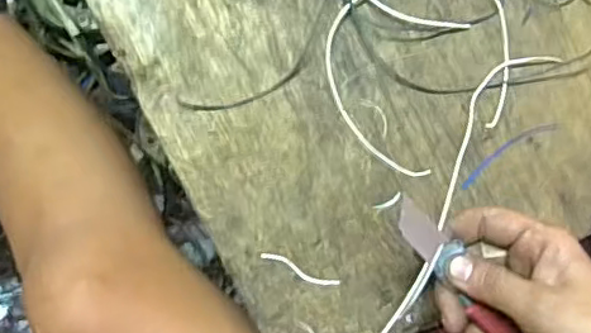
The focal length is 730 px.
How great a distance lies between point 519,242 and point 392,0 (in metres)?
0.170

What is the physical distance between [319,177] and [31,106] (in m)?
0.234

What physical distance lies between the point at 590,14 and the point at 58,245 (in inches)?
14.32

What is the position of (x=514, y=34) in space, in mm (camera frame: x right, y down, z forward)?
(137, -83, 447)

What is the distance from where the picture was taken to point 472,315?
14.63 inches

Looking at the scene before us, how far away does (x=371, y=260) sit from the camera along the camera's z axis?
429mm

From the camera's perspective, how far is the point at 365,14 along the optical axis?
443 millimetres

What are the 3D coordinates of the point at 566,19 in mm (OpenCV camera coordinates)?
(172, -93, 449)

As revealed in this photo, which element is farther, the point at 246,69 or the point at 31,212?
the point at 31,212

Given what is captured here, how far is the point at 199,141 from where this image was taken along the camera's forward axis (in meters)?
0.432

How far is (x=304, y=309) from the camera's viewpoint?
42.4cm

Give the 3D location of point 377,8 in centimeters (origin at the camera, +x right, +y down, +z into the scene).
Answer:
(5.1, -9.6, 44.3)

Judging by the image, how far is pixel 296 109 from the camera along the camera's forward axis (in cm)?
43.7

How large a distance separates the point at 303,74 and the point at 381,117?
53 millimetres

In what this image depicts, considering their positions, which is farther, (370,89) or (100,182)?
(100,182)

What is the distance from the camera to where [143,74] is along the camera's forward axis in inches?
17.11

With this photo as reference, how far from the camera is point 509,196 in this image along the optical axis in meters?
0.435

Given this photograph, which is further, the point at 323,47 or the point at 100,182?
the point at 100,182

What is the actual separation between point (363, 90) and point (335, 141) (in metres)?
0.035

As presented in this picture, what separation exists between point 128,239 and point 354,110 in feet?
0.560

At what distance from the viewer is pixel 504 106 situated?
1.445 feet
